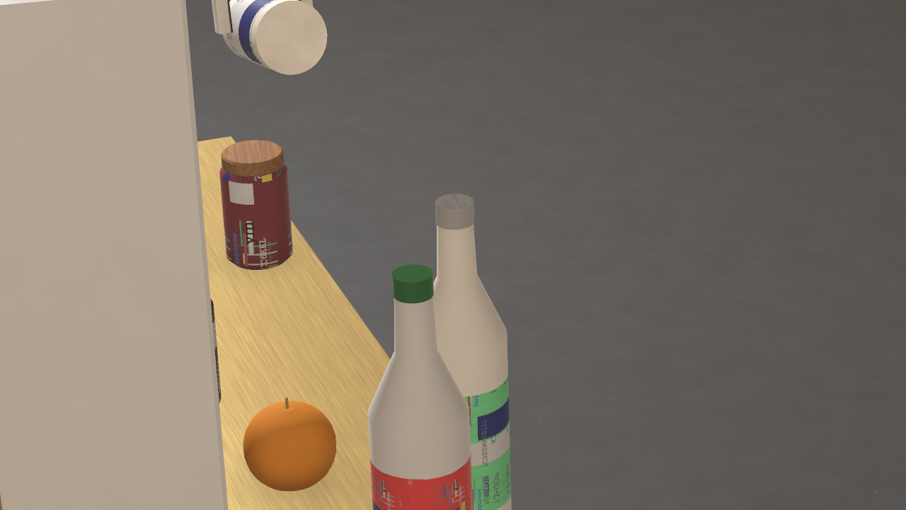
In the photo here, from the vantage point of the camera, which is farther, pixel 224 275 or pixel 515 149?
pixel 515 149

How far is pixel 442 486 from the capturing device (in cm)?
184.0

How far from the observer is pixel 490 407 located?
195.7 centimetres

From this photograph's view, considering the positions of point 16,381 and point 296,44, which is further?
point 296,44

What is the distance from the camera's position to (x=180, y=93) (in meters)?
1.80

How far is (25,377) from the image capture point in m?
1.88

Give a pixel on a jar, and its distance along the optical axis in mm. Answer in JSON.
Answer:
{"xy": [255, 205], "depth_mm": 2468}

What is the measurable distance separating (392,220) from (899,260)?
32.14 inches

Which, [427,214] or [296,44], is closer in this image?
[296,44]

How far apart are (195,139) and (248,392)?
0.50m

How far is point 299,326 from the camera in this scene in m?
2.39

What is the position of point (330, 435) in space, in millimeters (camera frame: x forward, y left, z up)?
(2095, 104, -152)

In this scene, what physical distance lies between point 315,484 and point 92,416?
0.28m

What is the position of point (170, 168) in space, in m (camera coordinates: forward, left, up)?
(1.826, 0.208, 0.064)

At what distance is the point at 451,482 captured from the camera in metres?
1.84

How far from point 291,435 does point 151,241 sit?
29.1cm

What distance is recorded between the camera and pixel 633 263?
3.86m

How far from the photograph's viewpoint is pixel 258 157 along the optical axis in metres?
2.47
